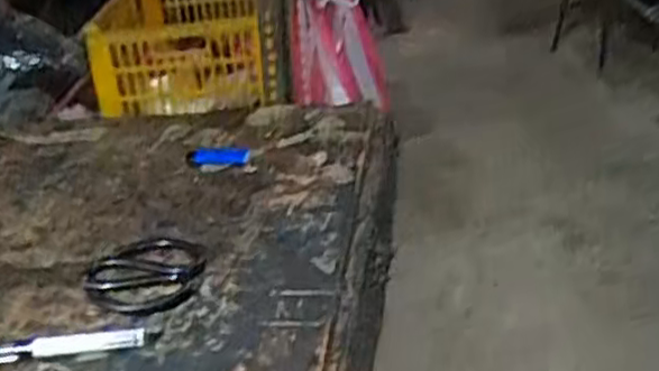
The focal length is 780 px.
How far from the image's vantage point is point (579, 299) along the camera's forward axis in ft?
5.351

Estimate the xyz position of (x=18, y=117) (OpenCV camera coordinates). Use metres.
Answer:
(-0.483, -0.106, 1.178)

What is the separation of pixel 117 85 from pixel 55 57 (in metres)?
0.267

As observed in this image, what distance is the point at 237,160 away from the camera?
0.891 meters

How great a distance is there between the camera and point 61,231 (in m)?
0.828

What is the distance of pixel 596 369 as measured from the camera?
1546 millimetres

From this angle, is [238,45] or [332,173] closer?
[332,173]

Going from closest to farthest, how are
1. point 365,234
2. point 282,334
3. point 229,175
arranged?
1. point 282,334
2. point 365,234
3. point 229,175

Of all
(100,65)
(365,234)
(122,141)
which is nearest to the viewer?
(365,234)

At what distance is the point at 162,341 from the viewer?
0.643 meters

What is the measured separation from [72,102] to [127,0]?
0.250 metres

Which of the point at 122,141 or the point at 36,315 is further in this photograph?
the point at 122,141

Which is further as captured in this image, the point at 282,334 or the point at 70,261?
the point at 70,261

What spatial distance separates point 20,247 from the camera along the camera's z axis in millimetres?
802

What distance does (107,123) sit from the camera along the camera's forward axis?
1.073m

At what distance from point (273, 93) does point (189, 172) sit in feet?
0.659

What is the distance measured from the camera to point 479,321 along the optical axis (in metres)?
1.640

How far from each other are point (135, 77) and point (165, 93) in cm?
5.3

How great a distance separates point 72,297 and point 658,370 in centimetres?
125.0

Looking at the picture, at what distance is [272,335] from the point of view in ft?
2.077

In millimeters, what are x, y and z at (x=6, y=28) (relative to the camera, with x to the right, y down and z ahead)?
(-549, -267, 1286)

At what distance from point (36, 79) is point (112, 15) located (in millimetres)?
243

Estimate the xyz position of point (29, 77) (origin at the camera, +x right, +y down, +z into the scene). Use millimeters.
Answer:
(-500, -180, 1267)
